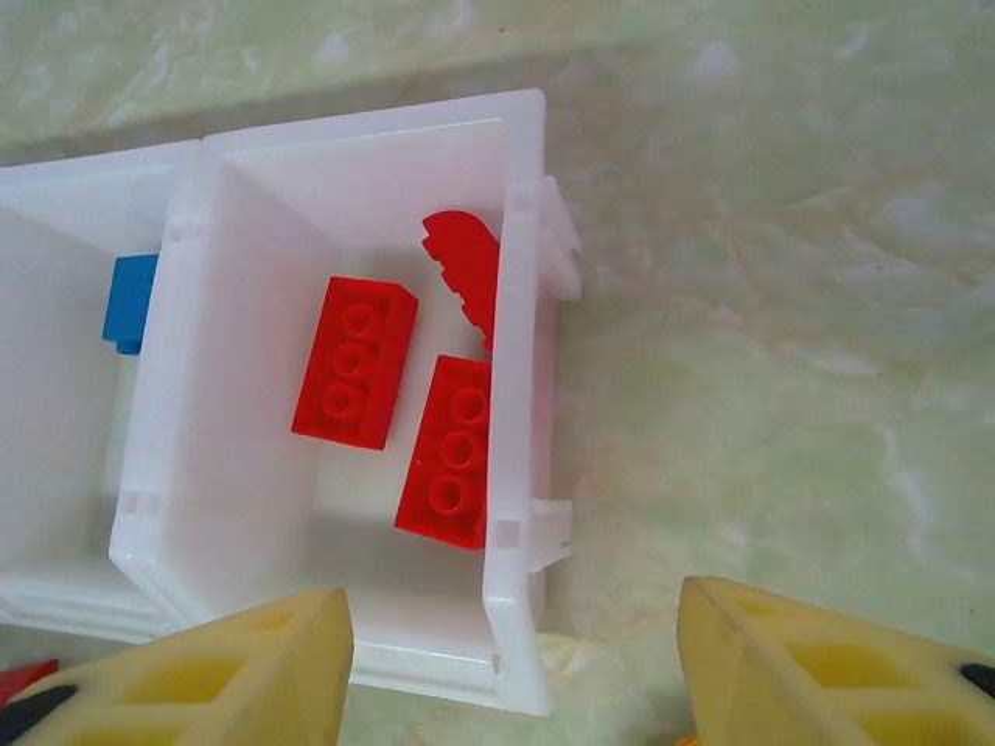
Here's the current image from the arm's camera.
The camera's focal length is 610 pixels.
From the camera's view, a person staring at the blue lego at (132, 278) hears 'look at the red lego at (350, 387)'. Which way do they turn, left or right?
Right.
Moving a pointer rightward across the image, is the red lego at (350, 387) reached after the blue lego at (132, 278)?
Yes.
